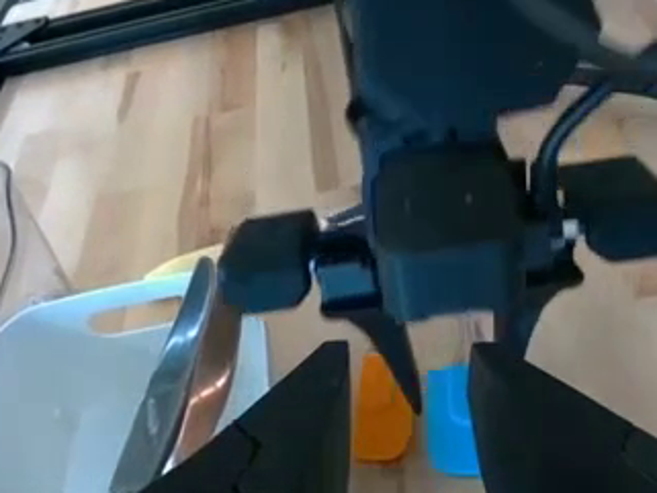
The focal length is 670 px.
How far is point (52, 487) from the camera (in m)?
0.34
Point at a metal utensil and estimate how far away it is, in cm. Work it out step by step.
Location: (189, 389)
Edges: (153, 377), (223, 405)
Apparent span = sqrt((223 - 153)**2 + (405 - 377)**2) = 75 px
True span ~ 3.4 cm
Depth = focal length * true span / apparent span = 670 * 3.4 / 75 = 30.4 cm
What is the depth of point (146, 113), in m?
0.59
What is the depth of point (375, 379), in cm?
35.8
